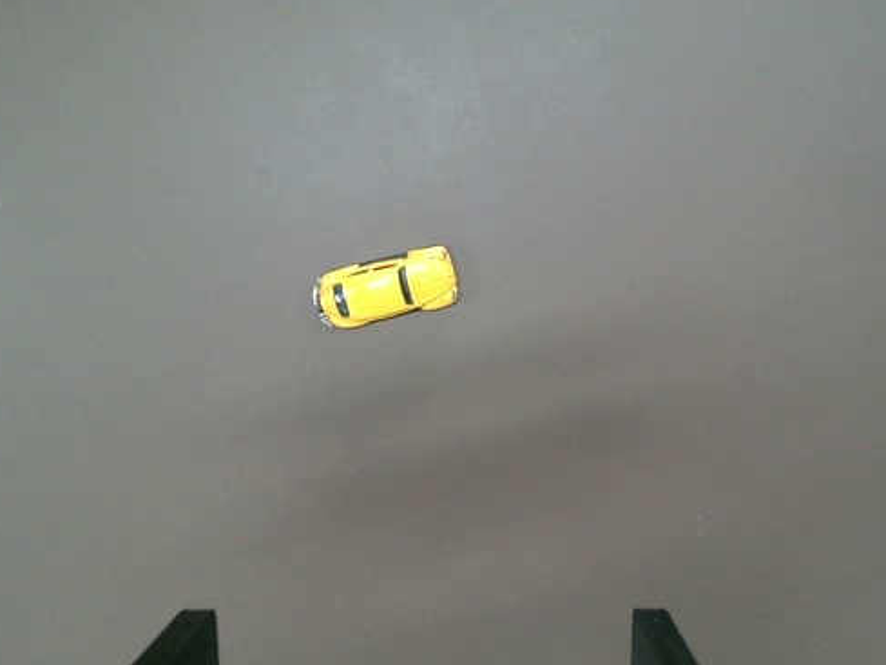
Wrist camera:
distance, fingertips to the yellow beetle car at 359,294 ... 38 cm
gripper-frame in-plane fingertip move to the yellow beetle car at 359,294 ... 7 cm to the left; 8 cm up
